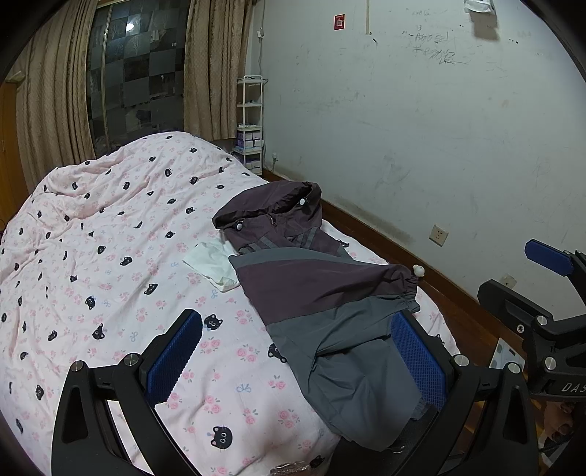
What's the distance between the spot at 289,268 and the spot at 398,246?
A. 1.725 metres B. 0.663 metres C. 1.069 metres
C
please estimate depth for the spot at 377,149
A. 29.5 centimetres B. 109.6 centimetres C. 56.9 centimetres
B
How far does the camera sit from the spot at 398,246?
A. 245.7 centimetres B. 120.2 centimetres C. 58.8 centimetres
B
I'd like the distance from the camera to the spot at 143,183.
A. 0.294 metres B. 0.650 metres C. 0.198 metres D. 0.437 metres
B
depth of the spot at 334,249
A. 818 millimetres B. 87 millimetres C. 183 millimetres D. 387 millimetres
D
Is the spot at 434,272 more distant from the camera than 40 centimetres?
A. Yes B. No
A
